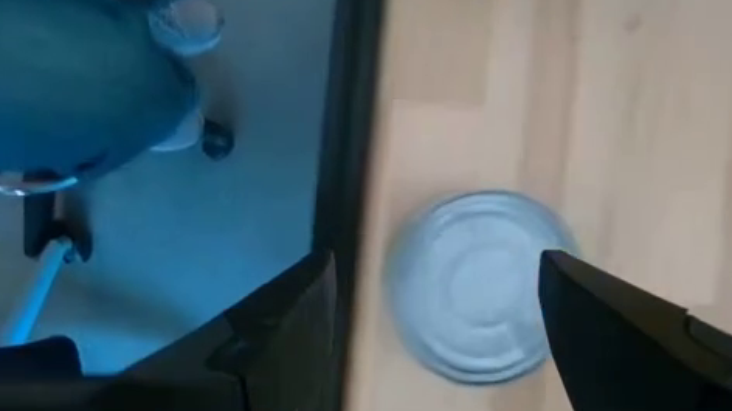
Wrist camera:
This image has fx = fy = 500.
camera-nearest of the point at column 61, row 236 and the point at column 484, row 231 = the point at column 484, row 231
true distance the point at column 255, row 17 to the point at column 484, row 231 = 865 millimetres
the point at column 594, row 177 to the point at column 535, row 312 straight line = 80 millimetres
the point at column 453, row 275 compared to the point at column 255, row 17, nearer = the point at column 453, row 275
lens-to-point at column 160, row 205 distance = 992 millimetres
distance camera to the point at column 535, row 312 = 220 millimetres
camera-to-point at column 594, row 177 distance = 251 millimetres
